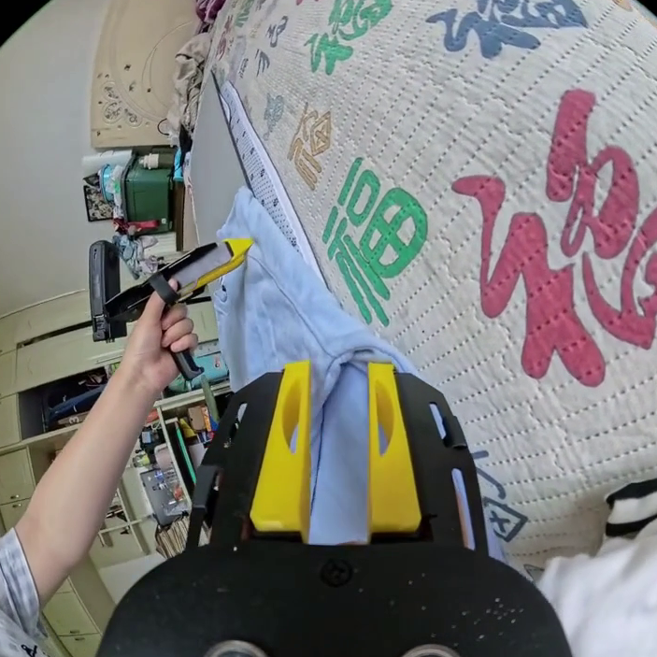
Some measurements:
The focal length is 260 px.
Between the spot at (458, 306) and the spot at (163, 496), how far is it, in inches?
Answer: 124.2
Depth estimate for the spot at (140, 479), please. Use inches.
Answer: 88.2
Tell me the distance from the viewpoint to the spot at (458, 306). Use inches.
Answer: 6.5
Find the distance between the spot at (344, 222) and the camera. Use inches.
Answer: 10.0
